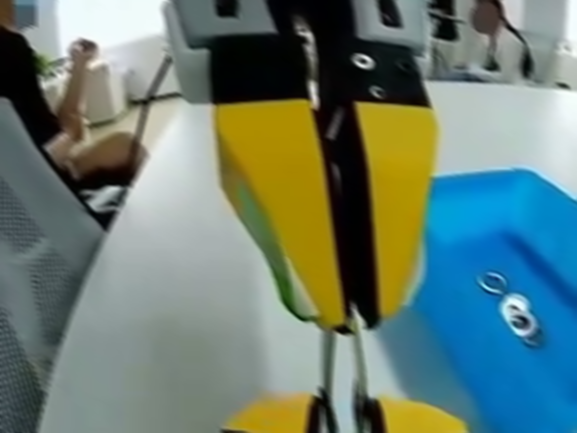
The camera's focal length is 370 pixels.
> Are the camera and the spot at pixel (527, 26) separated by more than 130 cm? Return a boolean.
True
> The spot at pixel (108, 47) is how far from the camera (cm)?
375.4
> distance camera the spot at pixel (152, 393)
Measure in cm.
16.2
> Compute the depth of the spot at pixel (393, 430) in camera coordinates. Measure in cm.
7.9
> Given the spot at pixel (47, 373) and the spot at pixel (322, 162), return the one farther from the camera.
spot at pixel (47, 373)
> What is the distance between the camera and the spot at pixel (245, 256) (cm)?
25.5
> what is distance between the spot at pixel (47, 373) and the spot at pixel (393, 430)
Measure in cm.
23.8
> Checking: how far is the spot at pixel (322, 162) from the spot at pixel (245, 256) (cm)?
18.9
